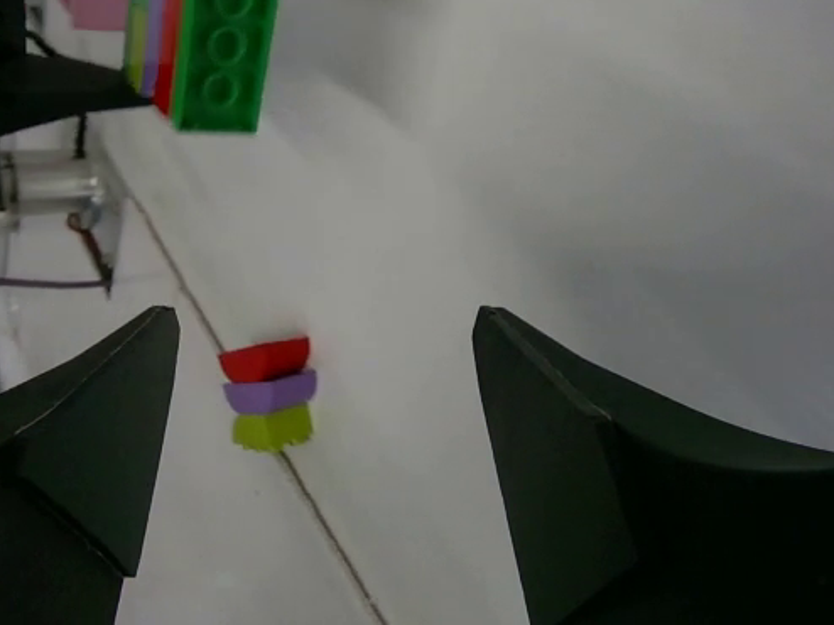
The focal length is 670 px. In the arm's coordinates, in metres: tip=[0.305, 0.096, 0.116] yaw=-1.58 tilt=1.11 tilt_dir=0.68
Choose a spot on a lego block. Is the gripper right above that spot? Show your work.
Lego block: pixel (259, 431)
Going straight down, the gripper lands at: (626, 266)
Offset right in the image ≈ -0.211 m
Offset up in the image ≈ -0.121 m
Image right, in the arm's axes = (cos(yaw), sin(yaw)) = (cos(-1.58), sin(-1.58)) = (-0.009, -1.000)
Image up, in the arm's axes = (-sin(yaw), cos(yaw)) = (1.000, -0.009)
Move = offset right * image right + offset up * image up = -0.211 * (-0.009, -1.000) + (-0.121) * (1.000, -0.009) = (-0.119, 0.212) m
Goal = tip + move = (0.305, 0.096) + (-0.119, 0.212) = (0.186, 0.308) m
Length of the move = sqrt((-0.119)^2 + 0.212^2) = 0.243 m
Lined up (within 0.02 m)? 0.243 >= 0.02, so no
